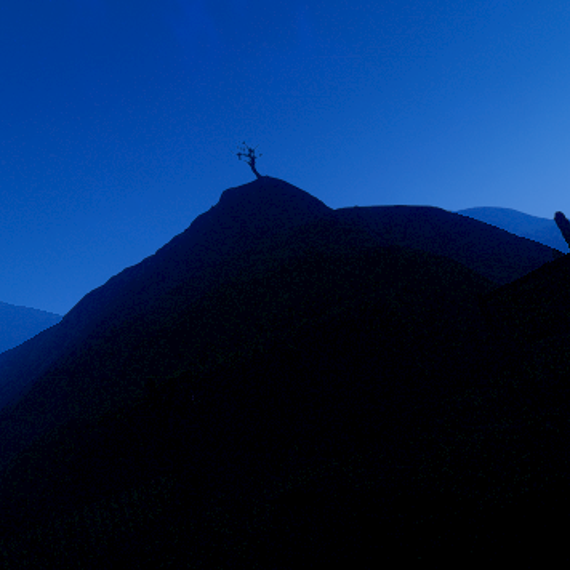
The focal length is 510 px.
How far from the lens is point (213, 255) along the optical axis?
127 feet

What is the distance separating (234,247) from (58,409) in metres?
16.9

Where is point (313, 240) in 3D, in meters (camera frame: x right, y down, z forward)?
(1.46, -2.42, 28.01)

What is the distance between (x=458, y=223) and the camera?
3775 centimetres

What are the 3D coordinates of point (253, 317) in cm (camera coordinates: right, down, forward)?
(-120, 119, 1890)

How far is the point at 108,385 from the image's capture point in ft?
72.4

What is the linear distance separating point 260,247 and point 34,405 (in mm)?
15188

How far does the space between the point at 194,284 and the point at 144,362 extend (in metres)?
9.71

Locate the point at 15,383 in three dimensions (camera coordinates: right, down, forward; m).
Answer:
(-25.77, 9.35, 47.37)

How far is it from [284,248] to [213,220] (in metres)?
17.9

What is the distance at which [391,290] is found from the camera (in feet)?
57.1

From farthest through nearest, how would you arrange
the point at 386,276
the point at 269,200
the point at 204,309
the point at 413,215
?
1. the point at 269,200
2. the point at 413,215
3. the point at 204,309
4. the point at 386,276

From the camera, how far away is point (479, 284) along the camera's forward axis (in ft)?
59.2

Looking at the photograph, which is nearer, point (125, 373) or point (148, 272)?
point (125, 373)

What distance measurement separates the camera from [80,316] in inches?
2071

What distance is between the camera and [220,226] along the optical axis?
43.8 metres

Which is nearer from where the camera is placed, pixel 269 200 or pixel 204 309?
pixel 204 309

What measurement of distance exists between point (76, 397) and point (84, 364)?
1773mm

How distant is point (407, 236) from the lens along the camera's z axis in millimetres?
36155

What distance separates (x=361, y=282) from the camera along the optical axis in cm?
1928

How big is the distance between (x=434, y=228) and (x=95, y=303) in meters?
33.8

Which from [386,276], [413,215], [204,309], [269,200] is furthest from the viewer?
[269,200]

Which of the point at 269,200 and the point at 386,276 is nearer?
the point at 386,276
